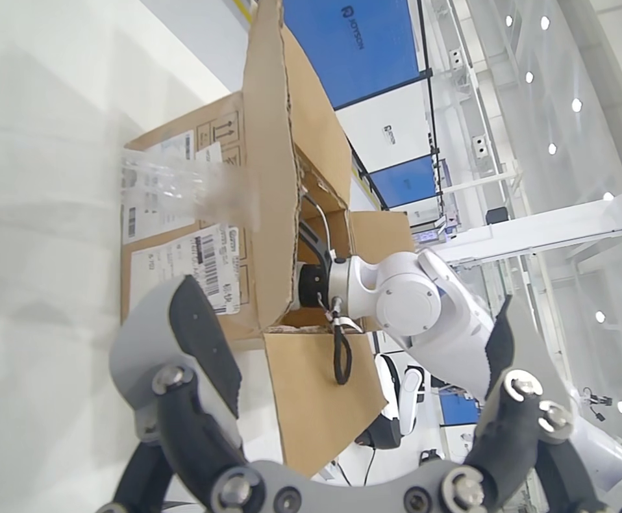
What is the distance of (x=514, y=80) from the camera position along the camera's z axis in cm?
549.6

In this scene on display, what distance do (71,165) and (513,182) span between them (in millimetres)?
6756

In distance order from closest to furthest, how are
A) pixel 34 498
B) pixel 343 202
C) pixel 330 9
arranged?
1. pixel 34 498
2. pixel 343 202
3. pixel 330 9

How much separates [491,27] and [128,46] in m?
7.472

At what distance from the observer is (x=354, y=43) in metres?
2.490

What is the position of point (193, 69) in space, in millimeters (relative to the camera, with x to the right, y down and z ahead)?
(-179, -285, 513)

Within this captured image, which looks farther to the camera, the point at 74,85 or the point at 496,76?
the point at 496,76

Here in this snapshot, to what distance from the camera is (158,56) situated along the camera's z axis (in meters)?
0.451

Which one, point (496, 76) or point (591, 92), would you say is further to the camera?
point (496, 76)

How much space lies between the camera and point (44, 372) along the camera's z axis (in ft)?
0.815

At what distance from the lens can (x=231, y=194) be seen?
27.3cm

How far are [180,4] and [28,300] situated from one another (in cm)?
181.9

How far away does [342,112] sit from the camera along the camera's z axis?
3202mm

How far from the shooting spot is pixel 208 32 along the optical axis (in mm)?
1719

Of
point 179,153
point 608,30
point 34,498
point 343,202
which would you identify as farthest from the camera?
point 608,30

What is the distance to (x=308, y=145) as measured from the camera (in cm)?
43.8

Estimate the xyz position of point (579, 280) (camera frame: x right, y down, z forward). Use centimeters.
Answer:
(506.6, 42.9, 515.3)

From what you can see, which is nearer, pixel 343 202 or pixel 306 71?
pixel 306 71

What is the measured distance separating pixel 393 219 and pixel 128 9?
1.531ft

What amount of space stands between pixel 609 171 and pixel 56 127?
589.2 centimetres

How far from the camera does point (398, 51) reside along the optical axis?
2.528 m

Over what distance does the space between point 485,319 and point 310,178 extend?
313 millimetres

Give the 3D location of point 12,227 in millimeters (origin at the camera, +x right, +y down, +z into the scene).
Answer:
(-229, -22, 259)
